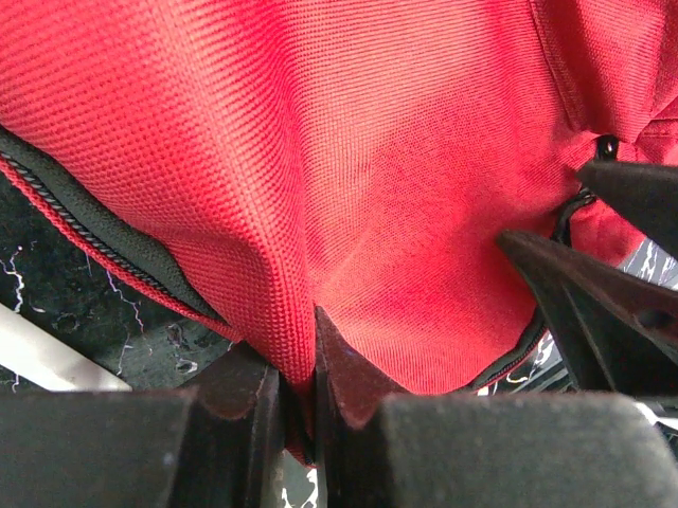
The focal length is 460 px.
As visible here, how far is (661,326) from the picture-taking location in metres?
0.149

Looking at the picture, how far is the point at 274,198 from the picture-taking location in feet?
0.301

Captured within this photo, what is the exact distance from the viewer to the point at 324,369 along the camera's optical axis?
0.089 m

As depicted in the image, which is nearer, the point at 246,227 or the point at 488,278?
the point at 246,227

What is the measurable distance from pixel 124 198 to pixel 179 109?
23mm

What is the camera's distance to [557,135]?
21.1 cm

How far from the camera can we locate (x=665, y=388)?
0.159 metres

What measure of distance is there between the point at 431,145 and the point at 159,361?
12.4 cm

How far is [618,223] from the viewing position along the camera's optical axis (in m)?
0.244

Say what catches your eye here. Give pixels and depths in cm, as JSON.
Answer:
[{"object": "dark zip", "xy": [76, 228], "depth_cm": 9.9}, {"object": "student bag", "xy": [341, 159], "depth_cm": 14.2}]

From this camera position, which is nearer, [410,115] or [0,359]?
[0,359]

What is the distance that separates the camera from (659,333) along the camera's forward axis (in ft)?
0.477

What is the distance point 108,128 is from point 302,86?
6.2cm

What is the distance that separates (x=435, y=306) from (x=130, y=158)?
146 mm

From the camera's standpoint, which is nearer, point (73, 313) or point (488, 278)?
point (73, 313)

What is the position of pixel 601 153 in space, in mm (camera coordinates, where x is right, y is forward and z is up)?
(123, 224, 47)

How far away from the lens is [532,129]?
201 millimetres

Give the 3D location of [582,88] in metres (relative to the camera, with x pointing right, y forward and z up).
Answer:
(0.099, 0.193, 0.067)
